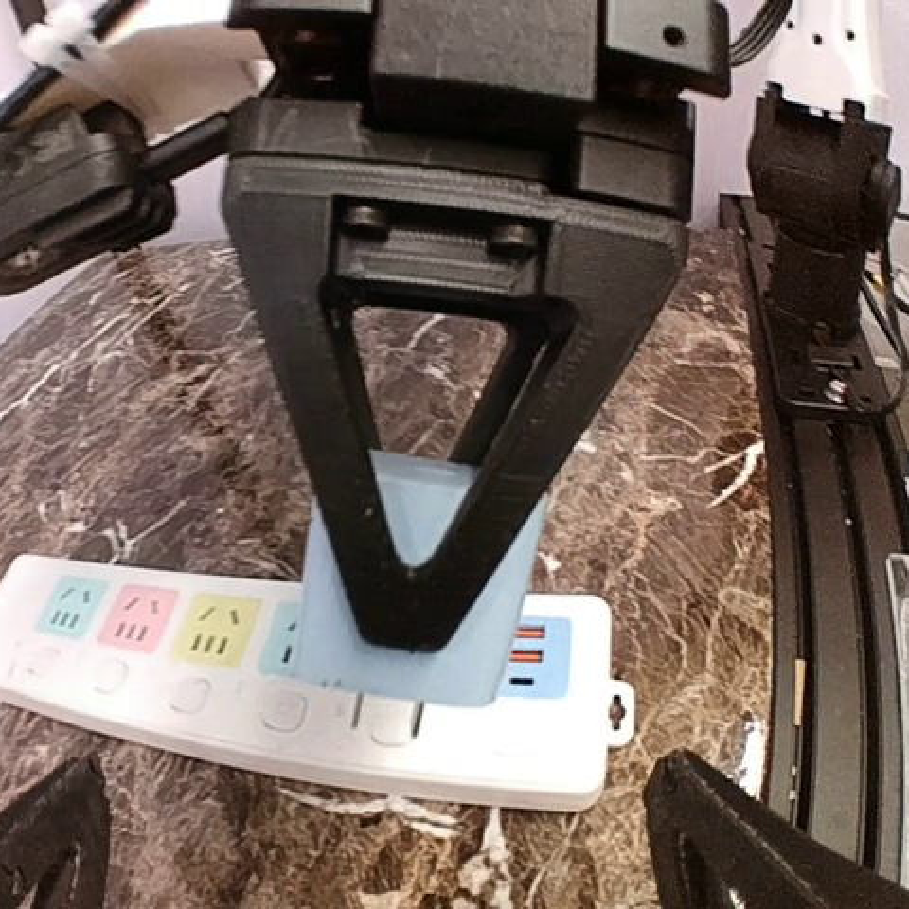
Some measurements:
How far is the white power strip at x=169, y=661 displaced sideways from the gripper fingers?
A. 86 mm to the right
B. 86 mm to the left
Answer: B
How much does the wrist need to advance for the fingertips to be even with the white power strip at x=169, y=661?
A. 132 mm
B. 30 mm
C. 63 mm
D. 276 mm
Answer: A
